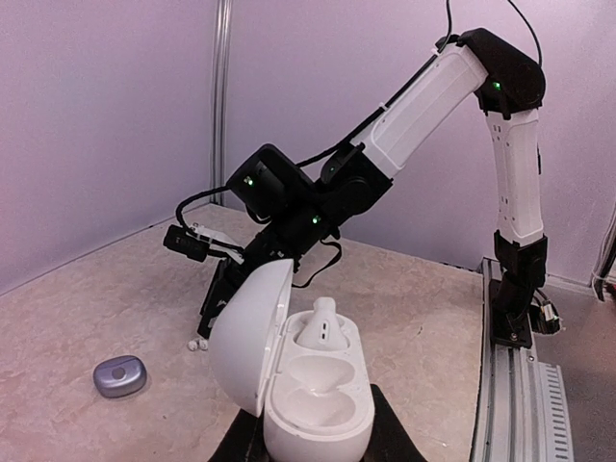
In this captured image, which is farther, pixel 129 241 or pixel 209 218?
pixel 209 218

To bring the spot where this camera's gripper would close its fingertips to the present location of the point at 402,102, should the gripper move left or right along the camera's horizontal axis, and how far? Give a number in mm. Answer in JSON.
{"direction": "right", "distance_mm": 97}

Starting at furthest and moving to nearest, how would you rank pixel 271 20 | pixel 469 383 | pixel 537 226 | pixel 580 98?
1. pixel 271 20
2. pixel 580 98
3. pixel 537 226
4. pixel 469 383

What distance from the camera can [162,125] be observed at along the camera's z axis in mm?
727

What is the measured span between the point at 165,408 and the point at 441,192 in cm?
65.9

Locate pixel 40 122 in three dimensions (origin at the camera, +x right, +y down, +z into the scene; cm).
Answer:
(-47.9, -19.4, 45.3)

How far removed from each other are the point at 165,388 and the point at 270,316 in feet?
1.10

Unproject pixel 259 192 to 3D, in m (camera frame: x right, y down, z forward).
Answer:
(-0.054, -0.043, 0.365)

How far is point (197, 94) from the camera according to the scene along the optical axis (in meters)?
0.80

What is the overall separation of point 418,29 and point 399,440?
0.76 metres

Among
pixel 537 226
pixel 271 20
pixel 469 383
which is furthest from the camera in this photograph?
pixel 271 20

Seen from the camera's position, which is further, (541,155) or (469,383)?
(541,155)

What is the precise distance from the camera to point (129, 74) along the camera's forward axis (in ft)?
1.97

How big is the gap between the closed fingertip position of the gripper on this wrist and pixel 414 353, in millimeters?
369

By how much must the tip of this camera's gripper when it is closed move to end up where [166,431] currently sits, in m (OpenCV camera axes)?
(-0.143, 0.148, 0.182)

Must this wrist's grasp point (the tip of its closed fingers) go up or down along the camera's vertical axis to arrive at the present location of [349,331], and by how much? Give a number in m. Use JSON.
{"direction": "up", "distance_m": 0.023}

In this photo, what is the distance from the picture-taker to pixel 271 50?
0.77m

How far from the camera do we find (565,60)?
486 mm

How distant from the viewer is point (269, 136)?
33.42 inches

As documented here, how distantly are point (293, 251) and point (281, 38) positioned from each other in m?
0.62

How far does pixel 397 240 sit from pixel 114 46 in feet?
2.51

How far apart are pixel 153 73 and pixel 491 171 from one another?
0.77 m

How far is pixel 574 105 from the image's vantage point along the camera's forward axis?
0.51 meters

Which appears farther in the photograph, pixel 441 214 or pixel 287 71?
pixel 287 71

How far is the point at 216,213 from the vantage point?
32.96 inches

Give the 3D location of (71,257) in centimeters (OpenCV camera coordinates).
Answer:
(-48.6, 5.3, 57.9)

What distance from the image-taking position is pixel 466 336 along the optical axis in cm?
45.4
